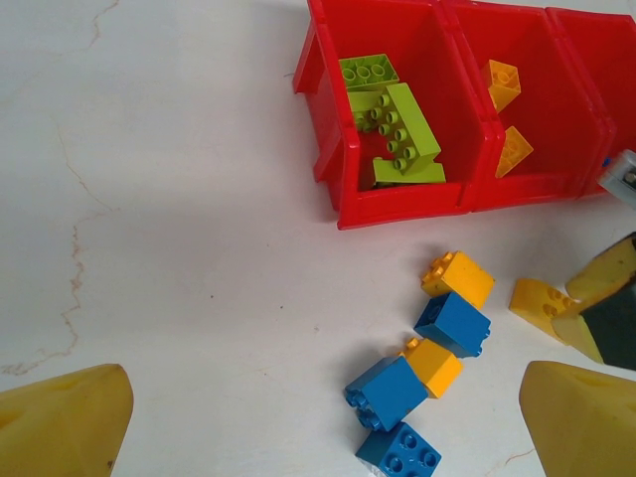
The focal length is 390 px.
<question>Which is farther from the fingertips of the gripper in this image, the lime green lego at [365, 74] or the blue plastic brick at [390, 390]?</question>
<answer>lime green lego</answer>
<question>Which way does the yellow brick at [435, 367] need to move, left or right, to be horizontally centred in the photo?</question>
<answer>left</answer>
<question>The lime green lego at [365, 74] is the goal; which way does the small blue brick at [398, 452] move relative to the camera: farther or closer?</question>
<answer>farther</answer>
<question>Can you say whether moving the gripper left would take it away from the small blue brick at [398, 452]? (Y/N)</question>
<answer>Y</answer>
<question>To be placed on the small blue brick at [398, 452], does the lime green lego at [365, 74] have to go down or up in the frame?</question>
<answer>down</answer>
